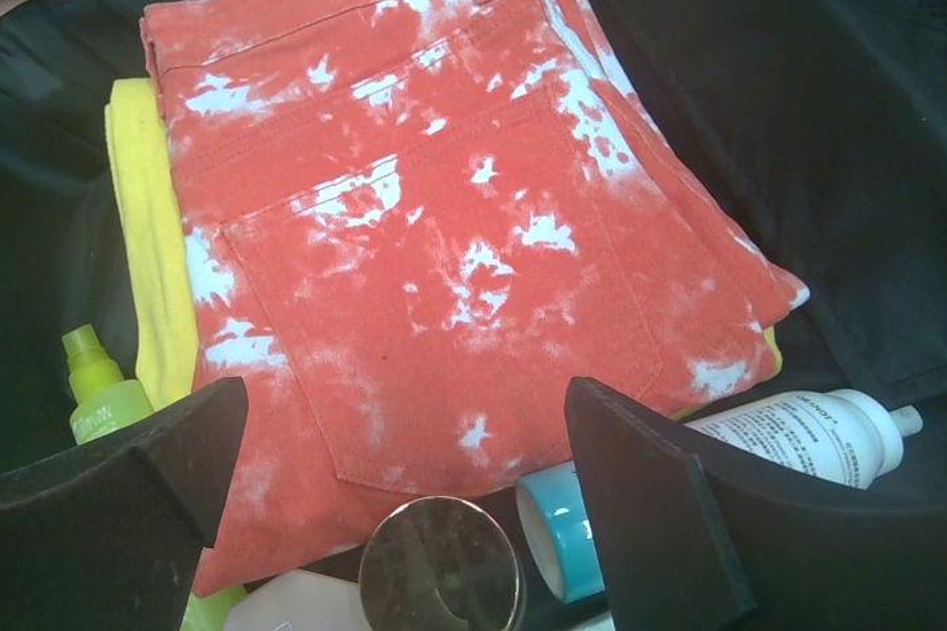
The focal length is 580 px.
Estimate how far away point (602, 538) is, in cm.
12.2
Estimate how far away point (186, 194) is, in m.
0.265
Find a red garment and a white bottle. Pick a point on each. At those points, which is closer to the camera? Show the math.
Red garment: pixel (463, 243), depth ≈ 24.4 cm
White bottle: pixel (825, 433), depth ≈ 20.2 cm
Depths: 20.2 < 24.4
Closer to the camera: white bottle
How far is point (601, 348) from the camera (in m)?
0.221
